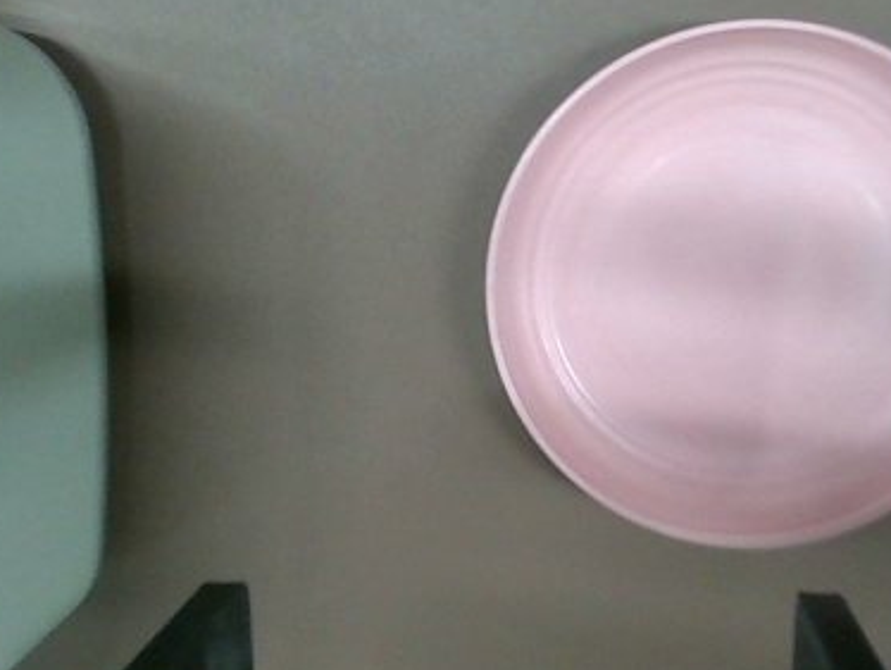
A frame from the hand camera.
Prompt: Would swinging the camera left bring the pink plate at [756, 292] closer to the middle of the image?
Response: No

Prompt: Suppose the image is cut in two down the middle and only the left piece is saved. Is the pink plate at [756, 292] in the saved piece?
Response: No

